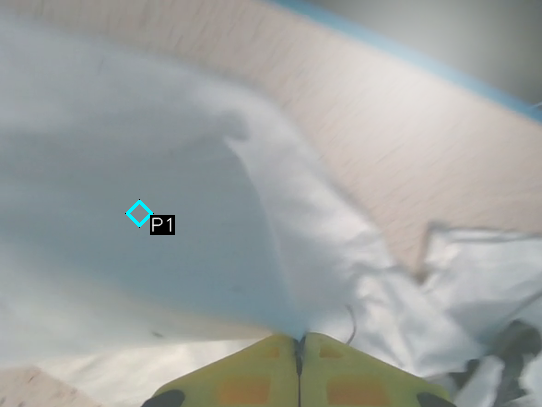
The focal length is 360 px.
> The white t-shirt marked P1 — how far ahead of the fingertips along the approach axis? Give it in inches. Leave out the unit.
4.0
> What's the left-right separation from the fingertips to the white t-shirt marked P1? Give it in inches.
3.4 left
